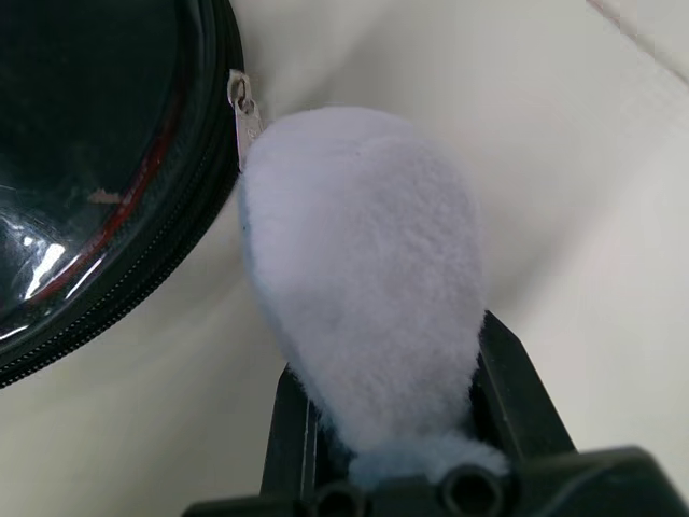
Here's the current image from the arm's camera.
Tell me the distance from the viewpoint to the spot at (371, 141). roughly 6.8 centimetres
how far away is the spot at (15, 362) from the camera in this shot roughly 11.1 centimetres
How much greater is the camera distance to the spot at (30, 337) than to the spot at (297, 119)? roughly 3.5 centimetres
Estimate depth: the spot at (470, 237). roughly 6.6 centimetres
